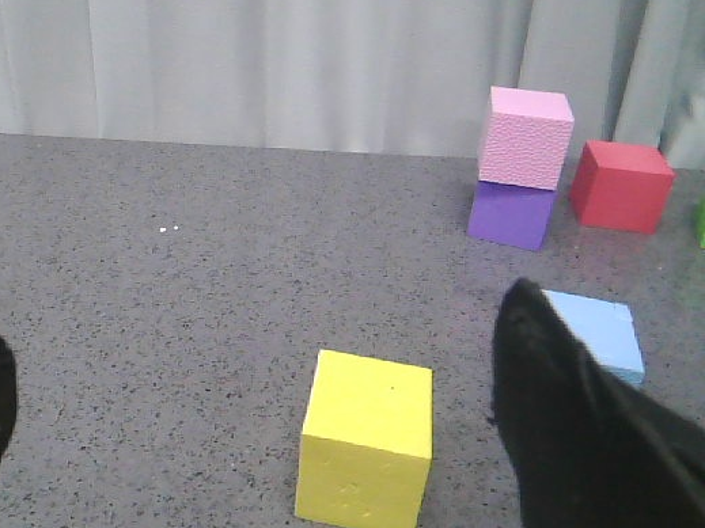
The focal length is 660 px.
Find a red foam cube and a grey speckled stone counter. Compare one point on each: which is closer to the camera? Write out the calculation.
Red foam cube: at (621, 185), depth ~ 58.0 cm
Grey speckled stone counter: at (175, 273), depth ~ 52.5 cm
Compare the depths: 52.5 < 58.0
Closer: grey speckled stone counter
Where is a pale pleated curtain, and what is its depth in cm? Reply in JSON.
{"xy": [243, 29], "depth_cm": 67.7}
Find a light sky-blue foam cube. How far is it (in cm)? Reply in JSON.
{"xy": [601, 334], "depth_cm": 38.5}
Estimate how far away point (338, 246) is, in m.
0.566
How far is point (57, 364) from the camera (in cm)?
43.3
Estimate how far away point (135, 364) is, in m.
0.435
